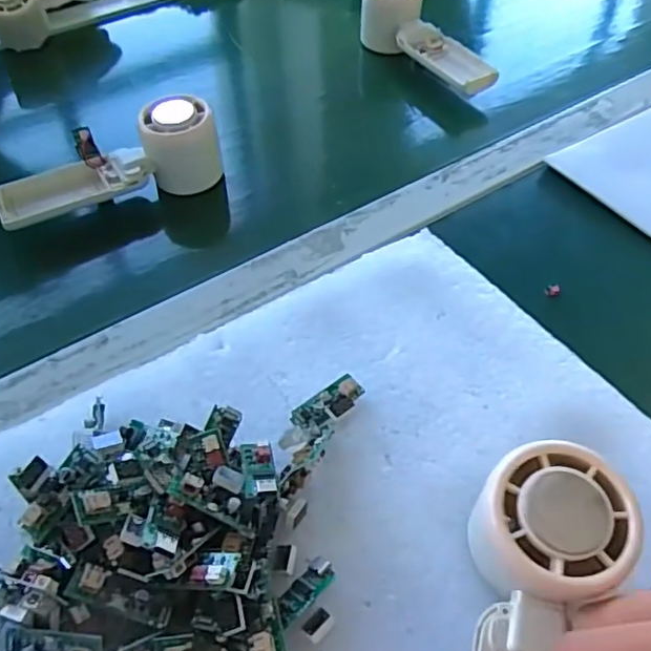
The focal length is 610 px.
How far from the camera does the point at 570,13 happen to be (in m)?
1.035

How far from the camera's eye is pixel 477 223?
0.453 m

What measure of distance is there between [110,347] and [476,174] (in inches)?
11.79

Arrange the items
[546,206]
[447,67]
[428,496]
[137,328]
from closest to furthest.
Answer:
[428,496]
[137,328]
[546,206]
[447,67]

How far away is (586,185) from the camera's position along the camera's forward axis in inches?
18.27

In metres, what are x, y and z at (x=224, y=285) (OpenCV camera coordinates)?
(-0.067, -0.027, 0.405)

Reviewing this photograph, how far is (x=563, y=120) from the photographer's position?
52.8 cm

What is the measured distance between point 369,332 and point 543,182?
232 millimetres

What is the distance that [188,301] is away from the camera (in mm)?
393

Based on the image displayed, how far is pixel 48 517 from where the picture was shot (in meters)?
0.242

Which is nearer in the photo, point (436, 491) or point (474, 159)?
point (436, 491)

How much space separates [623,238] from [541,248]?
2.35 inches

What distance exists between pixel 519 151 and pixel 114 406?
0.371m

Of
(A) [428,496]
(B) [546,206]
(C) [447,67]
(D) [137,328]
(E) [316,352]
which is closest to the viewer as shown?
(A) [428,496]

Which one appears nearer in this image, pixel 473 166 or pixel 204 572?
pixel 204 572

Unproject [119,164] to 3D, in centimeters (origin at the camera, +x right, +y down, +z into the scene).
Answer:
(-15.1, -11.8, 44.6)

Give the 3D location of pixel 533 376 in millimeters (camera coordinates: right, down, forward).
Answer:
(111, 27, 328)

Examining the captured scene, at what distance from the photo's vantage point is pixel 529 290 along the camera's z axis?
0.407 meters

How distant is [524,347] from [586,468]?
118 mm

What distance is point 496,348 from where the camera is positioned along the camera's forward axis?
34.2cm

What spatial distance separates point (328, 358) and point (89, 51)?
0.590 meters

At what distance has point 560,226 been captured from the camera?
45.4 cm

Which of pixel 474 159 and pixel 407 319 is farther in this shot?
pixel 474 159
